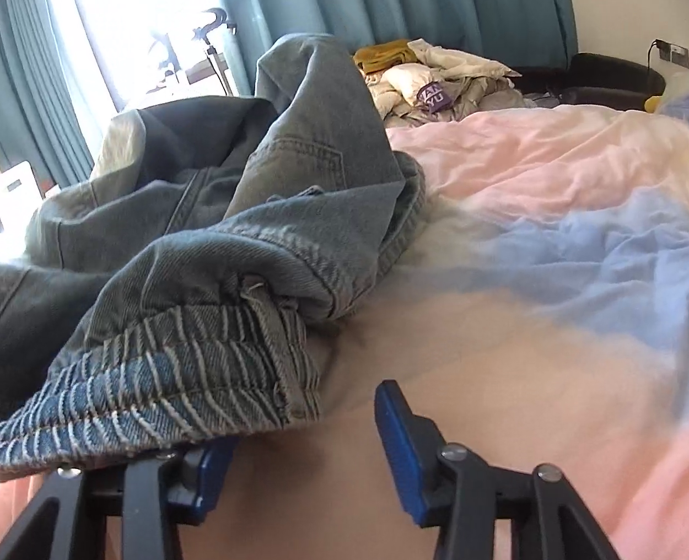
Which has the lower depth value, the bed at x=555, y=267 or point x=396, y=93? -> The bed at x=555, y=267.
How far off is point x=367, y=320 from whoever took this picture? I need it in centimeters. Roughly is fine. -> 22 cm.
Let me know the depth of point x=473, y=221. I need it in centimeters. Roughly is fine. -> 29 cm.
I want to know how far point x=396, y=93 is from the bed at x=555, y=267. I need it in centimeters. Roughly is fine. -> 88 cm.
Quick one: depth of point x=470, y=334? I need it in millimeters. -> 190 mm.
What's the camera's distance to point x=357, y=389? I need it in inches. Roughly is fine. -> 7 in.
